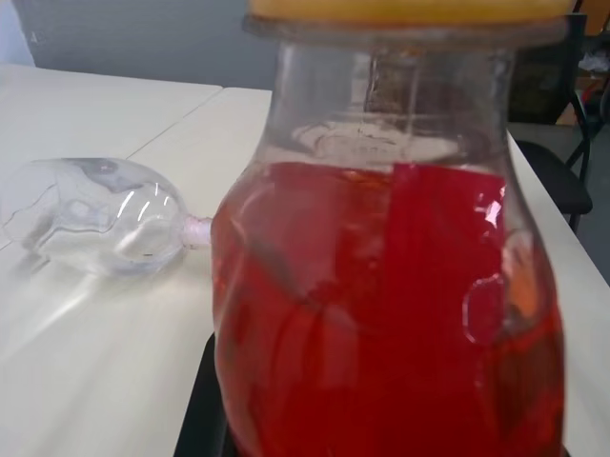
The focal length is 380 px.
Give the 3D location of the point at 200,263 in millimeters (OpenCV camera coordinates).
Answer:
(-60, 19, 221)

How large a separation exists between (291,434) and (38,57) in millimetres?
818

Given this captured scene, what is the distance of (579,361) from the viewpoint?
17.1 centimetres

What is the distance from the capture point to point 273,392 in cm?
7.2

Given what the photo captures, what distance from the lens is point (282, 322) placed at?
0.111 metres

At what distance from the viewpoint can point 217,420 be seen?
0.240 ft

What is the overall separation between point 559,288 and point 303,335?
182mm

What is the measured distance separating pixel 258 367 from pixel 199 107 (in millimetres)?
431

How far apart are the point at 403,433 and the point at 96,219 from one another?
178 millimetres

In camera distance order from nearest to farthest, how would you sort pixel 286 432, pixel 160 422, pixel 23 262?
pixel 286 432, pixel 160 422, pixel 23 262

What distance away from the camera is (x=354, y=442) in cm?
6.5

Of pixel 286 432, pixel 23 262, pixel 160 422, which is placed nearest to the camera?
pixel 286 432

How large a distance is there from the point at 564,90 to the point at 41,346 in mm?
1270

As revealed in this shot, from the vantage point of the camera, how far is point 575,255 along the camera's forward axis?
0.768ft

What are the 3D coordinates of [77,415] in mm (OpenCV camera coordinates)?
(-91, 75, 150)

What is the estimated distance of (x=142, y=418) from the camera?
150 mm

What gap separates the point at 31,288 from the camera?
0.202 m

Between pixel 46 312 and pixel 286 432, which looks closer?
pixel 286 432

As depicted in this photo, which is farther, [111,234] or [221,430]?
[111,234]

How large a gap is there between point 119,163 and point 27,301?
0.288ft

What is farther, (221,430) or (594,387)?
(594,387)

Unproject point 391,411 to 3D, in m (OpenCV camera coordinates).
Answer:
(0.019, 0.039, 0.081)

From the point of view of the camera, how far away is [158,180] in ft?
0.655
